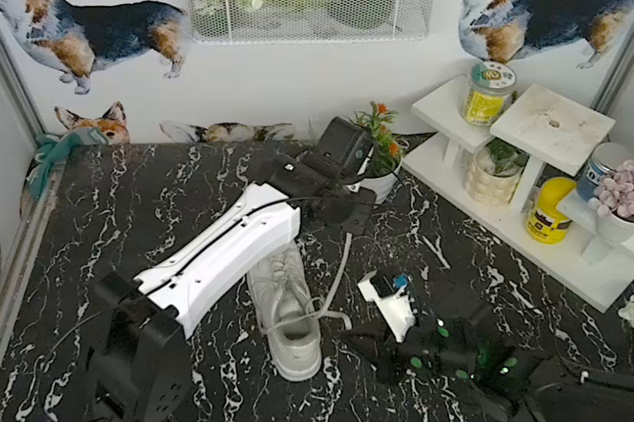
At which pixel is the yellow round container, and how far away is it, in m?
(544, 224), 1.009 m
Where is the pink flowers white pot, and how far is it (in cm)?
(632, 196), 80.4 cm
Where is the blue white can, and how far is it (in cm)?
(603, 160), 87.0 cm
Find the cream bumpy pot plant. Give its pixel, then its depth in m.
(492, 177), 1.055 m
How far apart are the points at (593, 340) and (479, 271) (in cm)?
20.9
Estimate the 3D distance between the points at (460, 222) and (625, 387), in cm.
57.6
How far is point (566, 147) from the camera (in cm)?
91.5
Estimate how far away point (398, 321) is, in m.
0.75
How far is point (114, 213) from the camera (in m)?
1.13
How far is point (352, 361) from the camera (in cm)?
92.7
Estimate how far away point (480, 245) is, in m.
1.07
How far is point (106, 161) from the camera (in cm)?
121.7
